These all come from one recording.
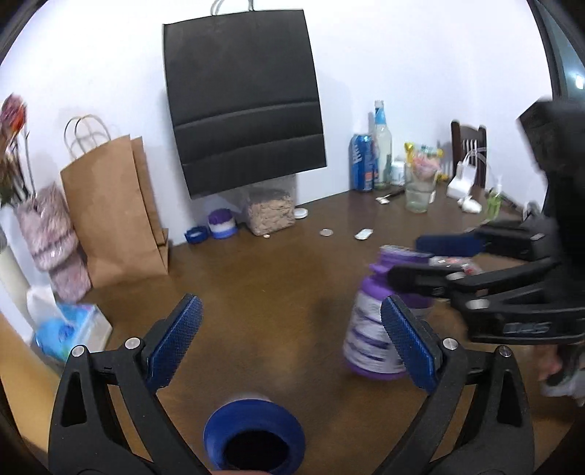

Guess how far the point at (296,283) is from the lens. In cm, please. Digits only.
32.5
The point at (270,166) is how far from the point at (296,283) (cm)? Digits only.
19.7
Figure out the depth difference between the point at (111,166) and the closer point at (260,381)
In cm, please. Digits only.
9.3
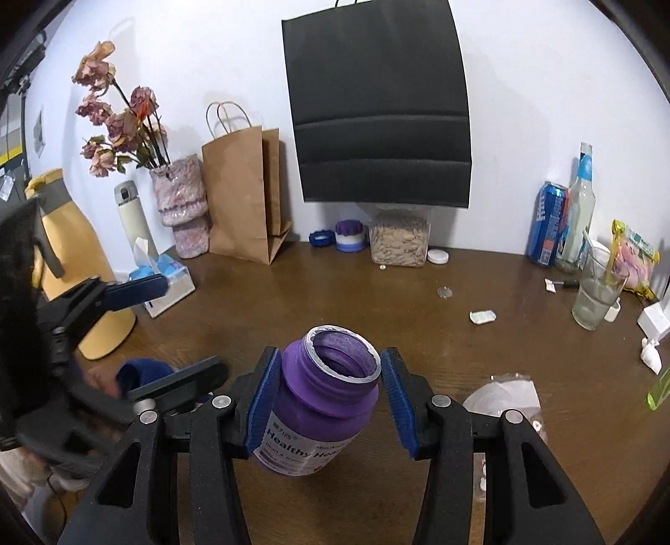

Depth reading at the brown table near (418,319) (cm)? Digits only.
32.2
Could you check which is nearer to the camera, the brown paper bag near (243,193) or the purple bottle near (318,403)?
purple bottle
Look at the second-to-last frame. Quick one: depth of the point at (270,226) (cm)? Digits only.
45.7
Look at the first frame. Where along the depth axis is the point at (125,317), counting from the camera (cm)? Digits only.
27.0
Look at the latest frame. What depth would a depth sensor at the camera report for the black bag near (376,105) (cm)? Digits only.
27.3
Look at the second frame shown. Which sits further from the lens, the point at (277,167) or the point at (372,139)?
point at (277,167)
